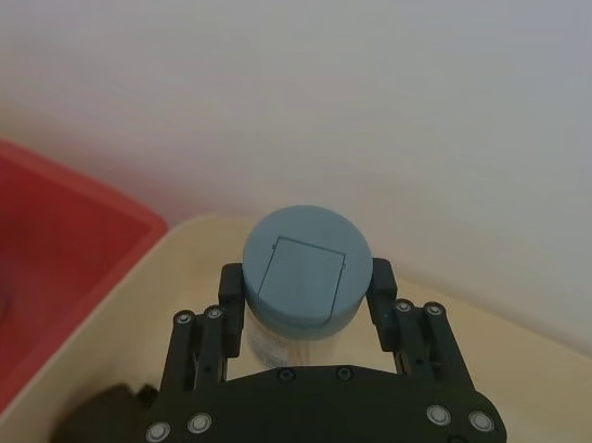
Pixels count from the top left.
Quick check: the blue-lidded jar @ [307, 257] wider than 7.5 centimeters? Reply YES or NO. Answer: NO
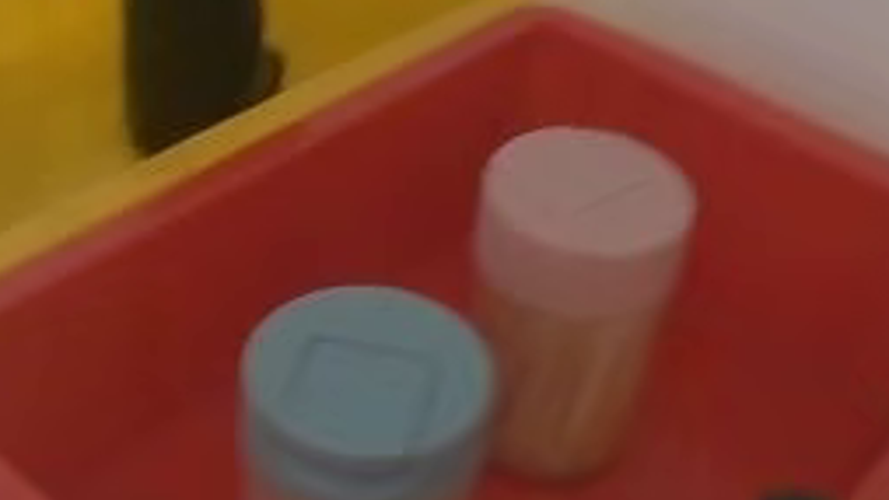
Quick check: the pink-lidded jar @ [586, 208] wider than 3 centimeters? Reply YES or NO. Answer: YES
